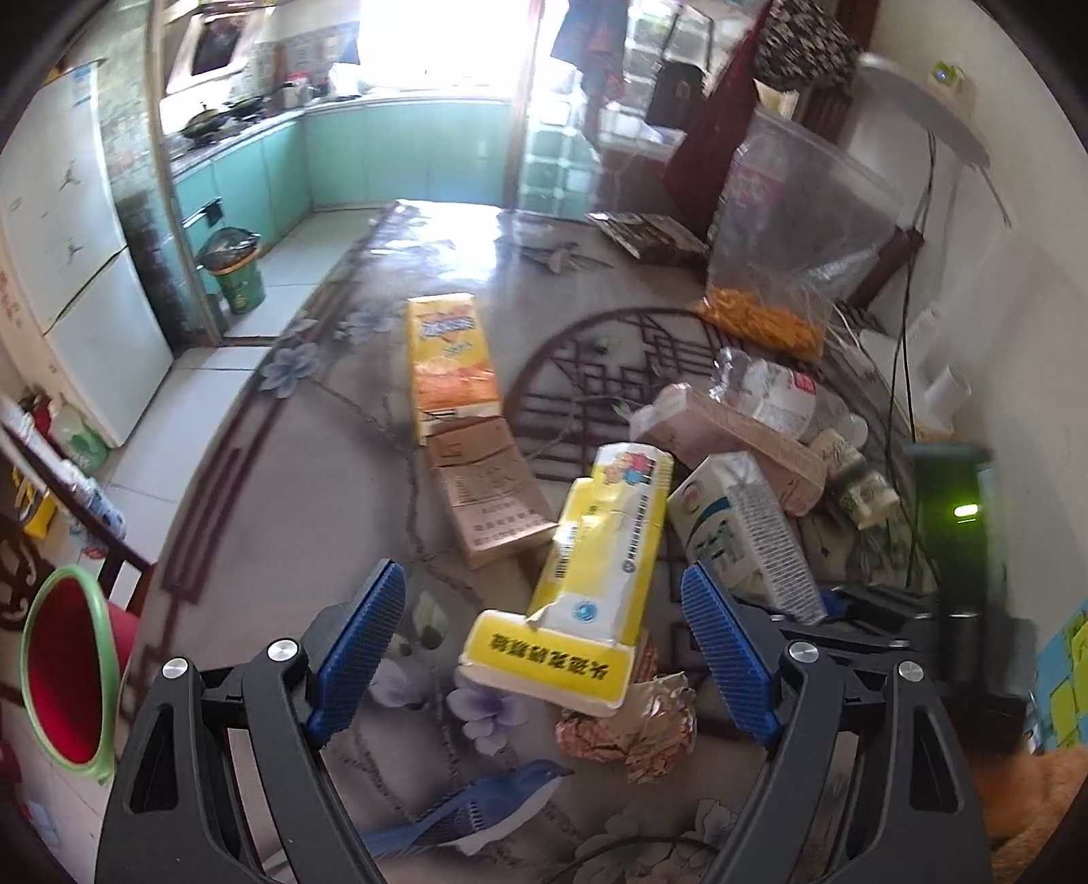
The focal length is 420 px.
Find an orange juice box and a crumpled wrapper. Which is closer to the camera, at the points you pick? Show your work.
Orange juice box: at (449, 361), depth ≈ 28.4 cm
Crumpled wrapper: at (633, 732), depth ≈ 15.3 cm
Comparison: 15.3 < 28.4
Closer to the camera: crumpled wrapper
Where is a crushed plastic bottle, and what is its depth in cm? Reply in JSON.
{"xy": [776, 395], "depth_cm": 29.5}
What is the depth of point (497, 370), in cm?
33.7
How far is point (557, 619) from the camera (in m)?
0.176
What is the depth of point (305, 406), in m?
0.290
